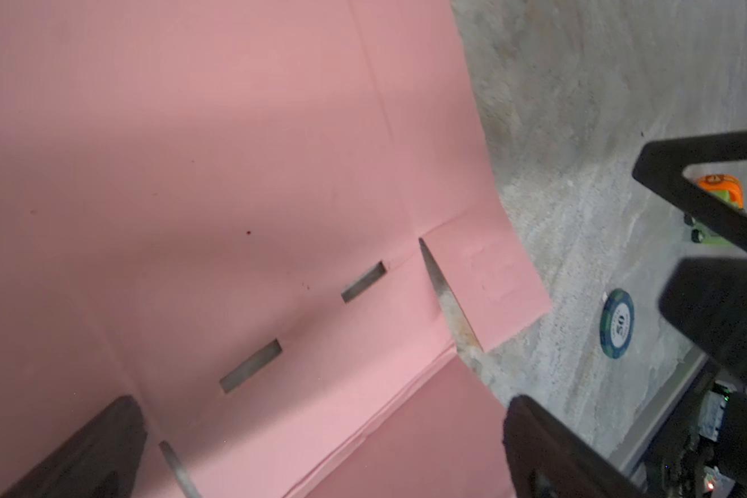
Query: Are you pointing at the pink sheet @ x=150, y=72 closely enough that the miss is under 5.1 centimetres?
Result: No
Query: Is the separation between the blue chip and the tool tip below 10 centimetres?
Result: No
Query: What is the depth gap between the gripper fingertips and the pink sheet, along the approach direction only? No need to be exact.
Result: Around 4 centimetres
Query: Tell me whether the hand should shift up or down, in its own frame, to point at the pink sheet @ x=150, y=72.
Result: Up
